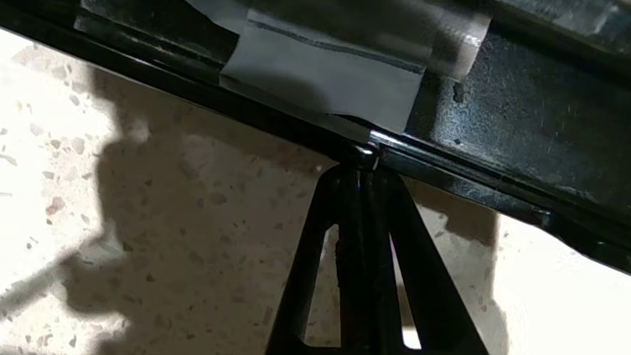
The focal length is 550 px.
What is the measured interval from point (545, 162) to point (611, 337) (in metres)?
0.073

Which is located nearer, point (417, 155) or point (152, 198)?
point (417, 155)

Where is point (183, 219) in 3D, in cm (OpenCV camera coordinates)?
(-3.9, 1.3, 16.0)

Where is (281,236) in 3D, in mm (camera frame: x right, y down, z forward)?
(-10, 18, 161)

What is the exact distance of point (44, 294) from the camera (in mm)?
165

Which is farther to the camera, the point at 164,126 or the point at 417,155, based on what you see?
the point at 164,126

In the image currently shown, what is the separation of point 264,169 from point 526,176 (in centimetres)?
7.1

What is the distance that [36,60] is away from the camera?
0.497 feet

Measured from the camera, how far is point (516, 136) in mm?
132

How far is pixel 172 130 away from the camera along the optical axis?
0.155 m

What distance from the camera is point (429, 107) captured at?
132mm

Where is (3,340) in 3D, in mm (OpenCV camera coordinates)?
(-98, 51, 168)

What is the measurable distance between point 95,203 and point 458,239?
0.108 meters

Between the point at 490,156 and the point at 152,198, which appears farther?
the point at 152,198

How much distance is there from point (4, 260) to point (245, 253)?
0.073 metres

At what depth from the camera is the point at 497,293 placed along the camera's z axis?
0.543 feet

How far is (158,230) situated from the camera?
161mm

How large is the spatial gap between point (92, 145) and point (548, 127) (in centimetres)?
12.2

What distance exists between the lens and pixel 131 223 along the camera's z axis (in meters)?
0.161

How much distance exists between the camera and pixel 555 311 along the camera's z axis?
0.547 ft

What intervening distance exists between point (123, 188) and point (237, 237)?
3.6 centimetres
